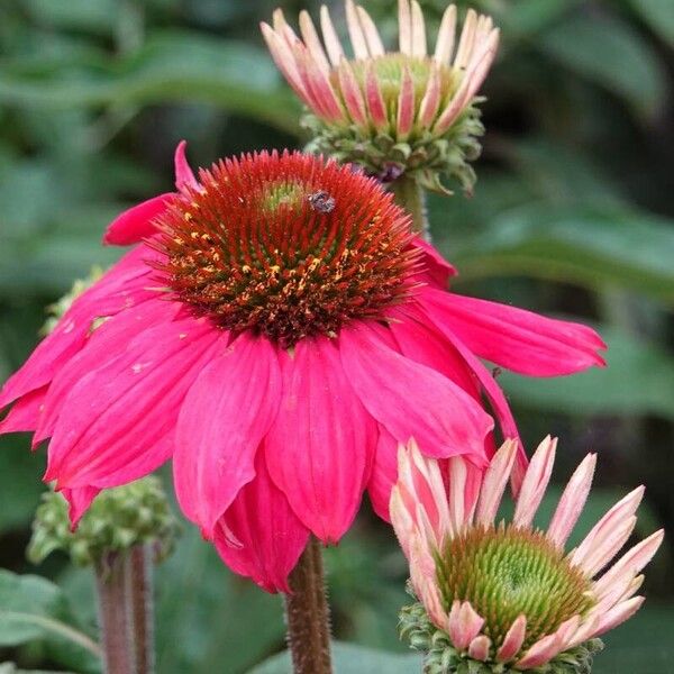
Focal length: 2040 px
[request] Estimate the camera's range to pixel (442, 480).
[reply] 28.7 centimetres
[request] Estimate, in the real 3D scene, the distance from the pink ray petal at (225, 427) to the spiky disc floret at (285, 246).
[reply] 3.8 centimetres
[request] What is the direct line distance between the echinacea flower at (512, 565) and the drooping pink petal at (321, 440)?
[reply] 3.2 centimetres
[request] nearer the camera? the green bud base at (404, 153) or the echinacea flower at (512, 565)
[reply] the echinacea flower
